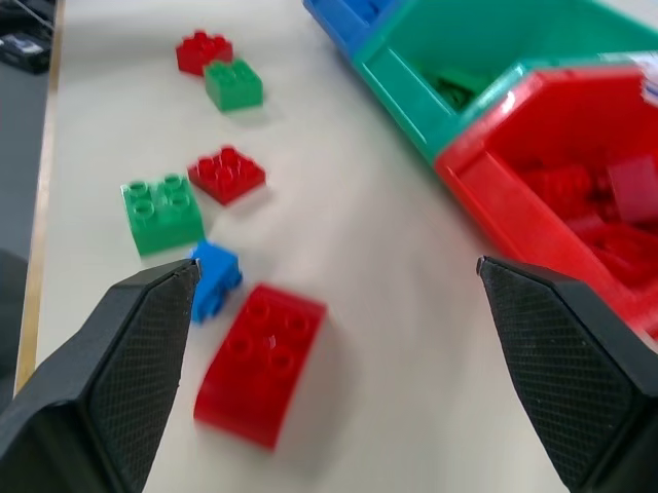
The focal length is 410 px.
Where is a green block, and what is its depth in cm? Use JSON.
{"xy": [162, 210], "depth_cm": 19.2}
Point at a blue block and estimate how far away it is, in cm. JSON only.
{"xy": [220, 271], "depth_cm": 17.2}
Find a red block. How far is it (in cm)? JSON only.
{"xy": [248, 387], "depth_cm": 13.8}
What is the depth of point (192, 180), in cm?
23.1
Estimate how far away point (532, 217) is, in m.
0.181
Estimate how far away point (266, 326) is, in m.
0.155
